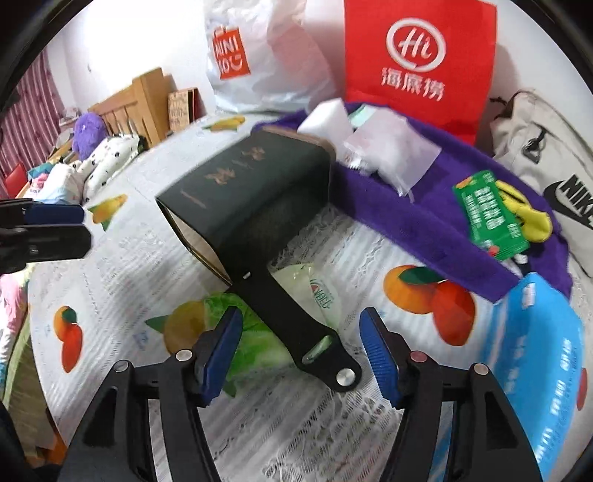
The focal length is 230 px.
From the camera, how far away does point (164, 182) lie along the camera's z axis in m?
0.25

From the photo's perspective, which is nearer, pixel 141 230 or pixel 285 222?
pixel 285 222

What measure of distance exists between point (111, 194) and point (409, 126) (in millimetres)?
424

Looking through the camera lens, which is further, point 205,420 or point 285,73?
point 285,73

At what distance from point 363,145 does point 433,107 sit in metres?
0.17

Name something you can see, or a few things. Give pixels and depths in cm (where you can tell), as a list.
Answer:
- dark green box (252,193): 12.7 cm
- black strap (297,326): 12.0 cm
- green tissue pack (256,334): 11.9 cm
- blue tissue pack (540,356)

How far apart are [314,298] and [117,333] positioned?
16.3 cm

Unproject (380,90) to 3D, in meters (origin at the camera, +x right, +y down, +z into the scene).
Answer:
(0.123, -0.251, 0.273)

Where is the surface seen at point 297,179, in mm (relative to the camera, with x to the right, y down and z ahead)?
(-2, -47, 143)

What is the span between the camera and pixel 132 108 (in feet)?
2.20

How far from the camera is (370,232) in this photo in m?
0.18

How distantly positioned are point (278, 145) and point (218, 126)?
0.879 feet

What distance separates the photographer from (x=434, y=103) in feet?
0.76

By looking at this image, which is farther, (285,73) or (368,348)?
(285,73)

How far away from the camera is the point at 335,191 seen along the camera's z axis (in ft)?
0.63

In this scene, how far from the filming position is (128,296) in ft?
0.50

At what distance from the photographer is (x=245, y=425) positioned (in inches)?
4.05

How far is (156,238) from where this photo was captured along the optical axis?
0.630ft
